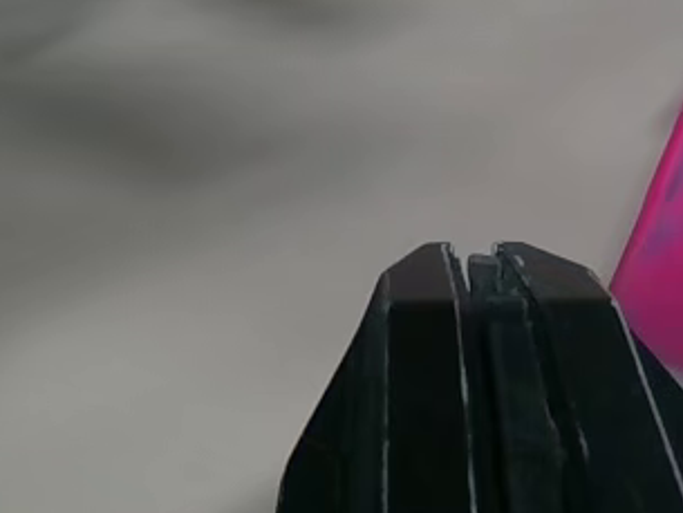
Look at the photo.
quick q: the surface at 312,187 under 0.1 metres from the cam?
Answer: no
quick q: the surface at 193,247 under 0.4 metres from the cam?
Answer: yes
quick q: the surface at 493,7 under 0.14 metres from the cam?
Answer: no
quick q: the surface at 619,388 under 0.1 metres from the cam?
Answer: yes
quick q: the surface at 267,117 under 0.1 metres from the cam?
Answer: no
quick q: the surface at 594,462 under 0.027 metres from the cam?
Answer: no
